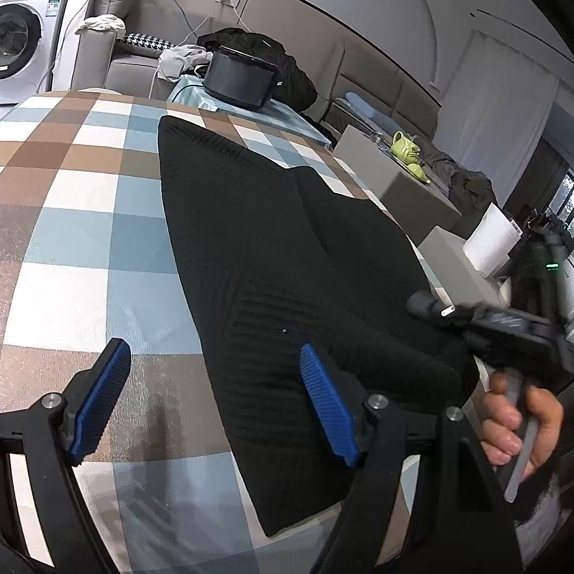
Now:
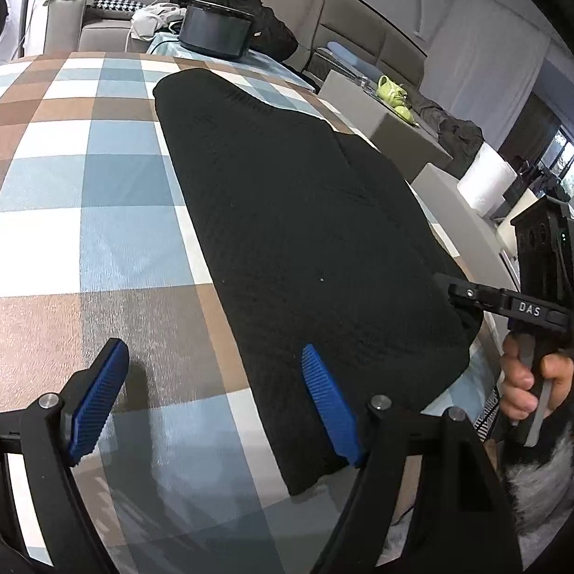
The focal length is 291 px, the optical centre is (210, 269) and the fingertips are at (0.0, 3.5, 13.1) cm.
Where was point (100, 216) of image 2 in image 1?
[126, 280]
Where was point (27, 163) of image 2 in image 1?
[56, 213]
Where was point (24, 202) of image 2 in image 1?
[53, 255]
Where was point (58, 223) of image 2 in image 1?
[86, 282]
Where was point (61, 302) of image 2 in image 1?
[88, 360]
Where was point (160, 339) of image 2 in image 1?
[176, 401]
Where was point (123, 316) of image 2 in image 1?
[144, 379]
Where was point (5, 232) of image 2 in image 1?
[34, 283]
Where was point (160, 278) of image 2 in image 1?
[180, 346]
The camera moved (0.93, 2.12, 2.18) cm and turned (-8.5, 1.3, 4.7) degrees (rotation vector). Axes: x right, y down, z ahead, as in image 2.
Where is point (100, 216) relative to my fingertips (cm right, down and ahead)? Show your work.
In image 1: (126, 280)
Lens distortion: too large to triangulate
Depth ≈ 20.9 cm
Right of the camera ≈ -8.4 cm
Down from the camera ≈ -4.1 cm
Offset = (right, down, depth) − fingertips = (-8.4, -4.1, 20.9) − (0.0, 3.5, 13.1) = (-8.4, -7.6, 7.8) cm
Between the fingers? no
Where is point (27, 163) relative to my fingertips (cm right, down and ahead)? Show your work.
In image 1: (56, 213)
Lens distortion: too large to triangulate
Depth ≈ 22.0 cm
Right of the camera ≈ -17.2 cm
Down from the camera ≈ -10.1 cm
Offset = (right, down, depth) − fingertips = (-17.2, -10.1, 22.0) − (0.0, 3.5, 13.1) = (-17.2, -13.6, 8.9) cm
Between the fingers? no
